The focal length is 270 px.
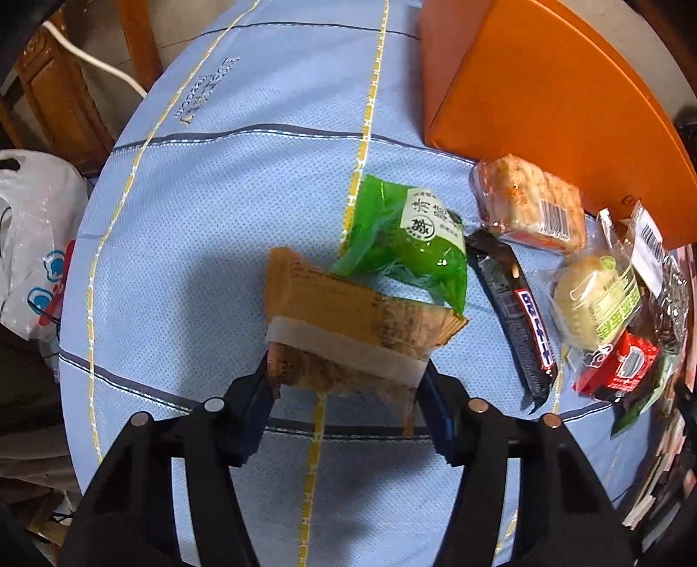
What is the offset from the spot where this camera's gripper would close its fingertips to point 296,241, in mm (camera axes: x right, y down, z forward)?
(-24, -58, 3)

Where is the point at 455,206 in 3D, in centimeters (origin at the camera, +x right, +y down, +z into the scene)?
(6.5, -4.7, 14.2)

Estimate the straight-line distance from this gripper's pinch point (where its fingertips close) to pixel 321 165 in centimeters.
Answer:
10.4

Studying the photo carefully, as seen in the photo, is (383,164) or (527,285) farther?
(383,164)

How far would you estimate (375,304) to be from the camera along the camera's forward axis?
0.304ft

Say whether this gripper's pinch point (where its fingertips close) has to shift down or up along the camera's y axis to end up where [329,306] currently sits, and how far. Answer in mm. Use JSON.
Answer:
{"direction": "up", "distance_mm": 28}

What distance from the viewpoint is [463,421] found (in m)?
0.069

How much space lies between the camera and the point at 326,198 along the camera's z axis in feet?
0.450

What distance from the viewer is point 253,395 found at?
7.9 cm

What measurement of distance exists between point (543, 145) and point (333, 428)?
0.196 m

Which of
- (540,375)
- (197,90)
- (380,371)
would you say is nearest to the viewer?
(380,371)

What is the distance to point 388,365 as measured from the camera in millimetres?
86

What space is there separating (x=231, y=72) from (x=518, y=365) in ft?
0.967

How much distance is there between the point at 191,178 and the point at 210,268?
6.1 centimetres

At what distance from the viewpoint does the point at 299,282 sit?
9.7cm

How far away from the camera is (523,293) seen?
117 mm

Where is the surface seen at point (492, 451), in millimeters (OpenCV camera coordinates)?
(40, 44, 53)

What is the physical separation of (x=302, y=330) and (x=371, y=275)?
39 mm

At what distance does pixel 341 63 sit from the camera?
15.5cm

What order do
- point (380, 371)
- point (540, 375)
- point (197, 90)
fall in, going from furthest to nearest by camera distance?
point (197, 90) → point (540, 375) → point (380, 371)

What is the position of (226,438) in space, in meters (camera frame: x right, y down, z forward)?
(-0.034, 0.044, 0.064)

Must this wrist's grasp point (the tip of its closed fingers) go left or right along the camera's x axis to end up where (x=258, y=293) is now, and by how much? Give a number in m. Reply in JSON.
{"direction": "left", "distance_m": 0.042}

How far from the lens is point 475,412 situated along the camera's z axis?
70 millimetres

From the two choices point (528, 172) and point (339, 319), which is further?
point (528, 172)

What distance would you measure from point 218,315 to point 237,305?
0.46 inches

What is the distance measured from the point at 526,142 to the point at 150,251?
0.229m

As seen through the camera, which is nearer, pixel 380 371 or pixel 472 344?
pixel 380 371
